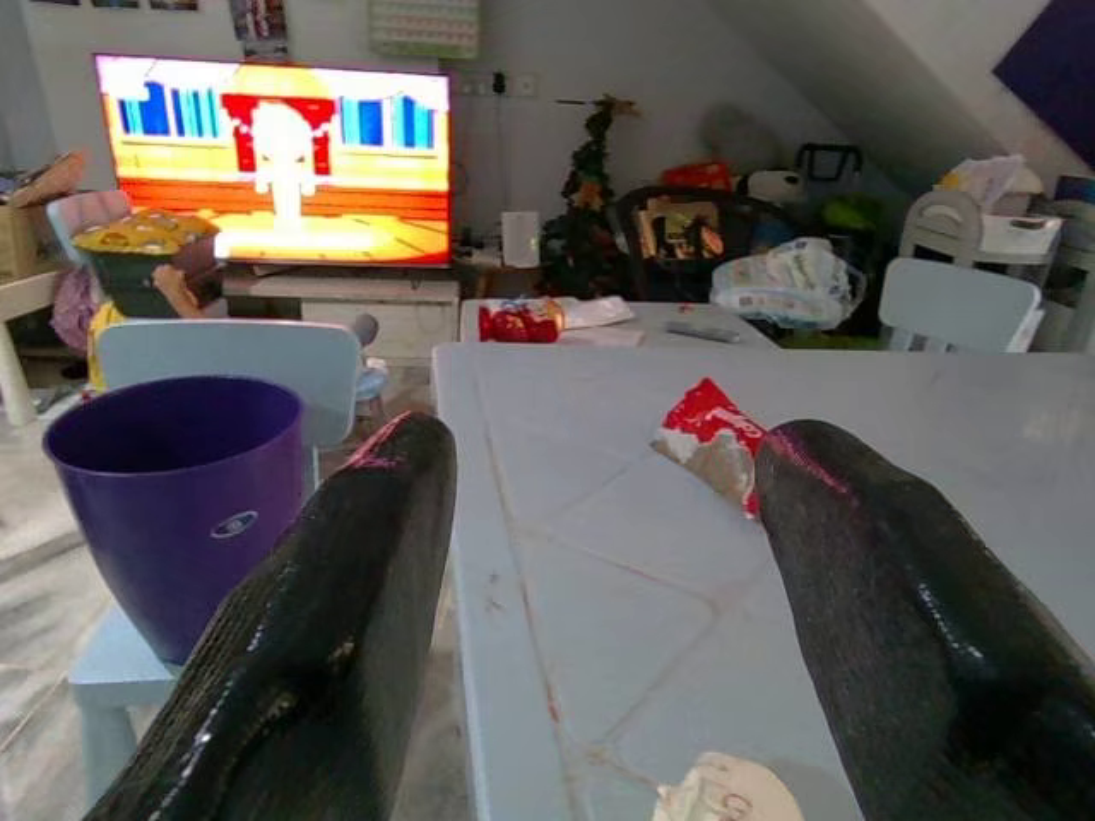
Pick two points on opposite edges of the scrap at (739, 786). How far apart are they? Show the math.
True size ≈ 4.1 cm
Edges: (659, 786), (786, 786)
Size in pixels = 786 − 659 = 127 px
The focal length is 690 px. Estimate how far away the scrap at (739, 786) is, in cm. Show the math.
Distance = focal length × true size / size in pixels = 690 × 4.1 / 127 = 22.3 cm
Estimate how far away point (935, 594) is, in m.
0.063
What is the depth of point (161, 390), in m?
0.899
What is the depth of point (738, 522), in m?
0.393
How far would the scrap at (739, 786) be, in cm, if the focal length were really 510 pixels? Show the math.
Distance = focal length × true size / size in pixels = 510 × 4.1 / 127 = 16.5 cm
